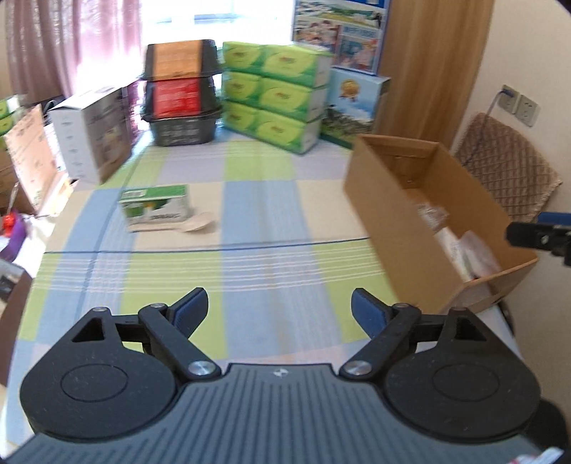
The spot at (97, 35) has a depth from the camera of 89.7 centimeters.
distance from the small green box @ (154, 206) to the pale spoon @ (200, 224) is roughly 8.2 centimeters
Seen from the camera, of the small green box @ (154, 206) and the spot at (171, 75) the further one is the spot at (171, 75).
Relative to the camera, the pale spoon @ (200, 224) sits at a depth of 42.1 centimeters.
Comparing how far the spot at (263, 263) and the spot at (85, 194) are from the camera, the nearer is the spot at (263, 263).
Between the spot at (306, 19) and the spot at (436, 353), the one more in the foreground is the spot at (436, 353).
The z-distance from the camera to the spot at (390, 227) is 37.2 centimeters.
